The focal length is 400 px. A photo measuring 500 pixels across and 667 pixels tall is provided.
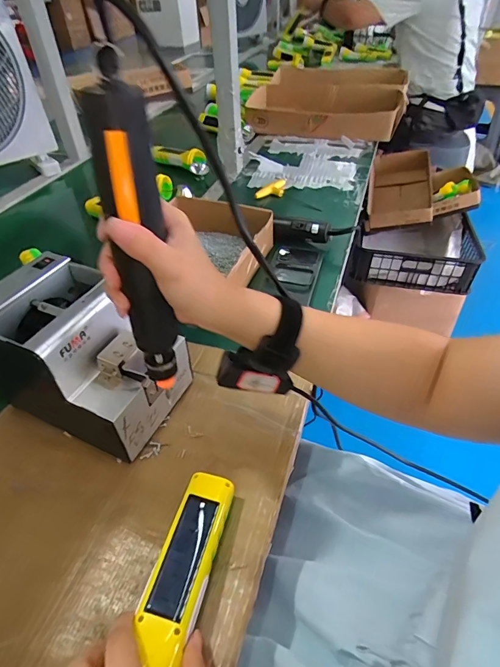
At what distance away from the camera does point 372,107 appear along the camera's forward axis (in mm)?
1213

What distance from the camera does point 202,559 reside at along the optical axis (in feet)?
1.050

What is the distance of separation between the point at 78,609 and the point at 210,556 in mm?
116

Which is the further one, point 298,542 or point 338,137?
point 338,137

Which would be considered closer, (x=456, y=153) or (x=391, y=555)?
(x=391, y=555)

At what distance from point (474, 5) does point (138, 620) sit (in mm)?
2015

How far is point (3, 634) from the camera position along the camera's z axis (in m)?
0.313

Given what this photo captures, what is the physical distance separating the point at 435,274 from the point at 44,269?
3.891 ft

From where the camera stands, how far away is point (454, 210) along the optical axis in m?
1.419

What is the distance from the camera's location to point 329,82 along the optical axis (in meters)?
1.189

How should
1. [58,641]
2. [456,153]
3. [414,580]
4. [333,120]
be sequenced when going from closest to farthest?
1. [58,641]
2. [414,580]
3. [333,120]
4. [456,153]

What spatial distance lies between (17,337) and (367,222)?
130.2 centimetres

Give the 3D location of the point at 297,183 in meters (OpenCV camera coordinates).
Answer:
(0.107, -0.336, 0.890)

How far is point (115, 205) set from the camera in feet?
0.809

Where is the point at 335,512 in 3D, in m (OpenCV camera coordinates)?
(0.102, 0.212, 0.472)

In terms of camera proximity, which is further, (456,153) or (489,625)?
(456,153)

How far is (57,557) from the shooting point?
0.357 metres

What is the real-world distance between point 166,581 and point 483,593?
22.0cm

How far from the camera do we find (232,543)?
0.360 m

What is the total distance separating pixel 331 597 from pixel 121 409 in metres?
0.266

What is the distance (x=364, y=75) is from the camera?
1.165 metres

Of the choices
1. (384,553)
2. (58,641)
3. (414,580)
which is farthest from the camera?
(384,553)

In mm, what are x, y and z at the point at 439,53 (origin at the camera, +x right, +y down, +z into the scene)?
(704, -1038, 1475)
